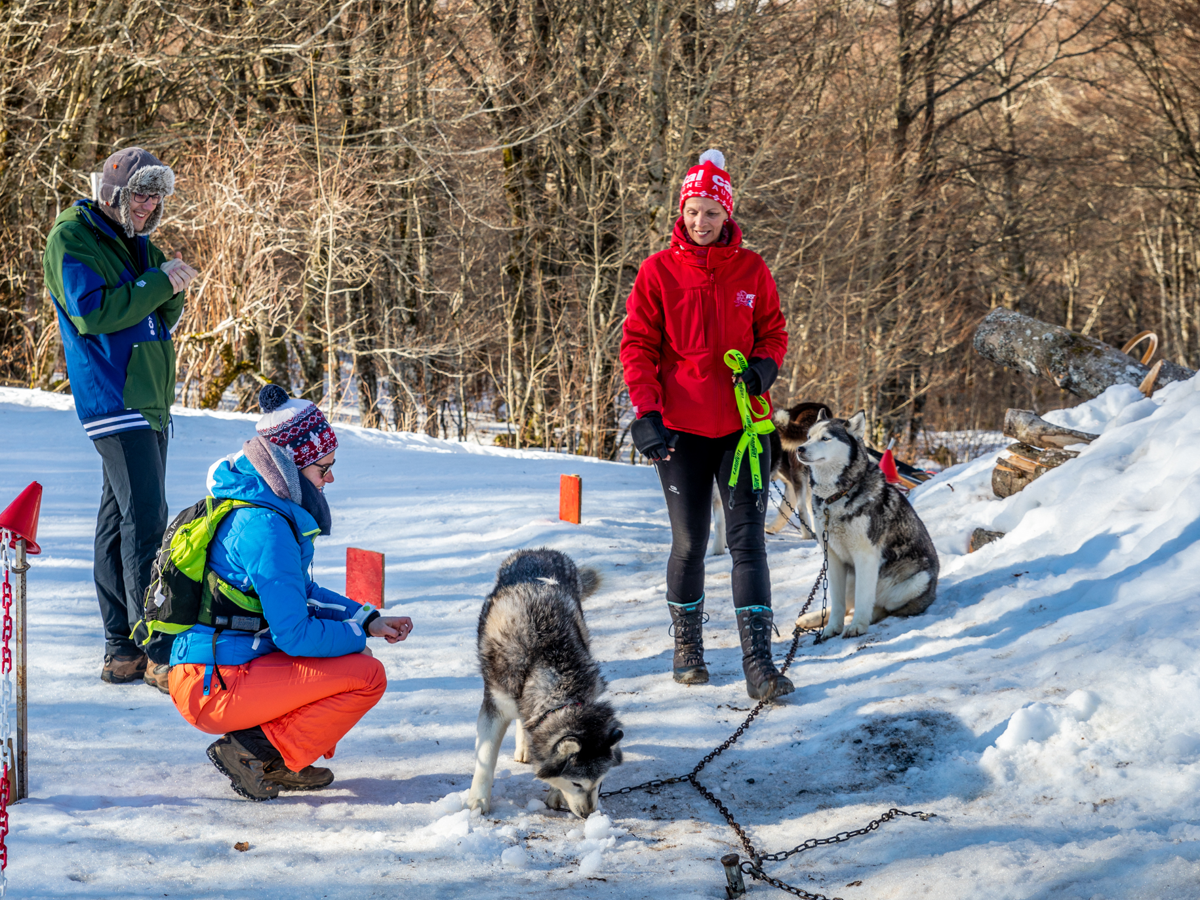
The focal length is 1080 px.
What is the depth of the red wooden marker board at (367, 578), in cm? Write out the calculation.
Edges: (364, 549), (364, 604)
True size ≈ 27.9 cm
Size in the image = 604 − 549 = 55 px
Depth = focal length × true size / size in the image = 1080 × 27.9 / 55 = 547.9 cm
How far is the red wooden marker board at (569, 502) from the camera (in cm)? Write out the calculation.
Edges: (570, 474), (570, 522)
True size ≈ 31.5 cm
Size in the image = 522 − 474 = 48 px
Depth = focal length × true size / size in the image = 1080 × 31.5 / 48 = 708.8 cm
